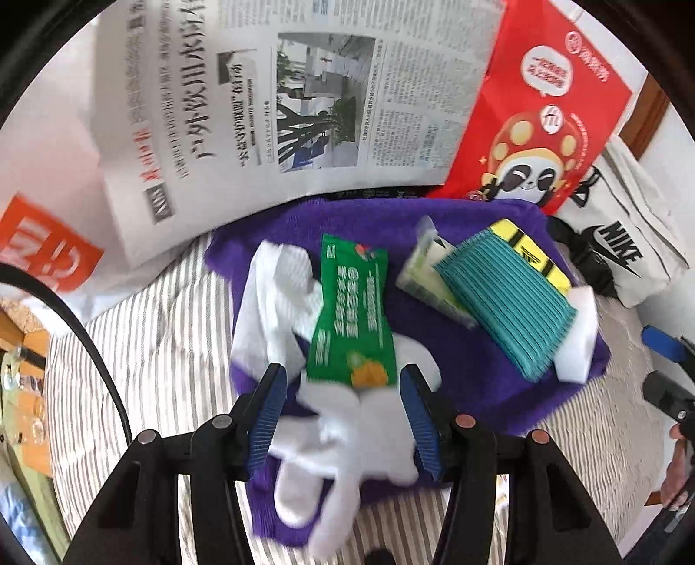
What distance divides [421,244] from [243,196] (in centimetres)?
12.9

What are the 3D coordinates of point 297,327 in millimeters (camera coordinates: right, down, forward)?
(-28, 16, 163)

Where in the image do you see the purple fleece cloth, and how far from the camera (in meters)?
(477,360), 0.193 meters

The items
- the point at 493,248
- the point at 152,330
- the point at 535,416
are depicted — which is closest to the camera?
the point at 535,416

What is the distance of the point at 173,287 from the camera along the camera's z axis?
0.641ft

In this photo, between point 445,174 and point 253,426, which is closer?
point 253,426

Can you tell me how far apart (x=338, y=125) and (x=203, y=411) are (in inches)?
8.67

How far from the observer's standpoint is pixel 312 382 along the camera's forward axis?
0.492 feet

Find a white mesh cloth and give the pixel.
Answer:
[277,287]

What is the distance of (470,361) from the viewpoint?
192 millimetres

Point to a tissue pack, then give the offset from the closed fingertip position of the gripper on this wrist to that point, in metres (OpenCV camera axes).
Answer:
[428,273], offset (0.064, -0.056, 0.062)

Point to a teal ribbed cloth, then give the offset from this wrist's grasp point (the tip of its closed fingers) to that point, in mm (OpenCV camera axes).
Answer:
(504, 300), offset (121, -35, 42)

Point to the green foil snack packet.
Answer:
(354, 321)

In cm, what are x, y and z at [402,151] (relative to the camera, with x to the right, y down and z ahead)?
(4.8, -12.0, 18.6)

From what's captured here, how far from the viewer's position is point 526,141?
181 mm

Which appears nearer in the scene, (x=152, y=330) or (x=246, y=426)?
(x=246, y=426)

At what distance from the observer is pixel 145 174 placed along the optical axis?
0.10 meters

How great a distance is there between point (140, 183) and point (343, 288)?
0.15 m

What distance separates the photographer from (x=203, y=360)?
17.4 cm

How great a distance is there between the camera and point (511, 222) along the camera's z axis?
0.24 meters

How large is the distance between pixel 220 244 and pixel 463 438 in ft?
0.63

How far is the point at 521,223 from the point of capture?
25.3cm
